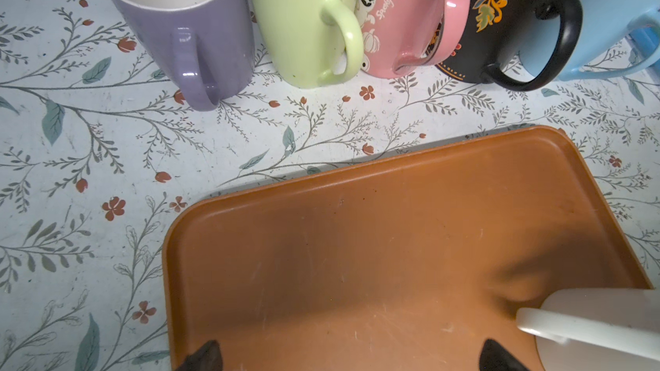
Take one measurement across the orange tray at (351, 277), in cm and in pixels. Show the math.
Real size ≈ 38.3 cm
Edge pixels: (171, 357), (634, 255)
Apparent size = sqrt((634 - 171)^2 + (357 - 255)^2) = 474 px
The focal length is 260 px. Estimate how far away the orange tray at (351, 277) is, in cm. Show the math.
Distance from the camera = focal length * real size / apparent size = 260 * 38.3 / 474 = 21.0 cm
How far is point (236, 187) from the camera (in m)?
0.221
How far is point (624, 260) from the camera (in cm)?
24.3
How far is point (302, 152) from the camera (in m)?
0.239
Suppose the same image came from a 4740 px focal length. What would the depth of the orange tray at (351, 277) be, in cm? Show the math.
Distance from the camera = focal length * real size / apparent size = 4740 * 38.3 / 474 = 383.0 cm
